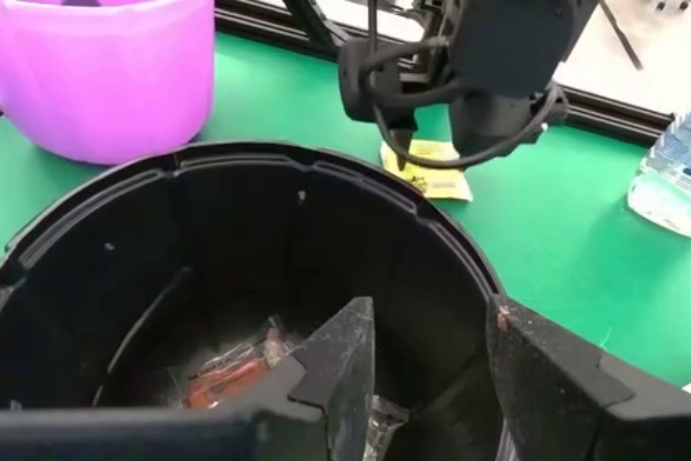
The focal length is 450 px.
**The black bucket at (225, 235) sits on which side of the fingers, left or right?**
Hmm, left.

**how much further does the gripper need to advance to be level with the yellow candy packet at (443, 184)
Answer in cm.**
Close to 31.6 cm.

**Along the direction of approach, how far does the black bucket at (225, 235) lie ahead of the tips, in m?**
About 0.104 m.

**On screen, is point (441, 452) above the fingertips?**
No.

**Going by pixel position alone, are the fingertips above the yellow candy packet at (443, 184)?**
No.

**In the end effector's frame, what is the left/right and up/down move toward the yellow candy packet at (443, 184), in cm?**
It's 4.2 cm right and 3.8 cm down.

